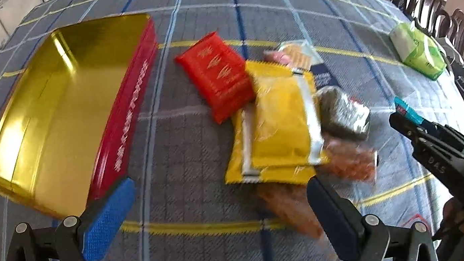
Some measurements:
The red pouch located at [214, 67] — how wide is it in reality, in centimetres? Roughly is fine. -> 5cm
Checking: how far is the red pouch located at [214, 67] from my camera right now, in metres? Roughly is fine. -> 0.21m
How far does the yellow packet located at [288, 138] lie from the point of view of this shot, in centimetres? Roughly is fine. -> 15cm
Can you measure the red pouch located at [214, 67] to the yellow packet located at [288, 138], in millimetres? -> 106mm
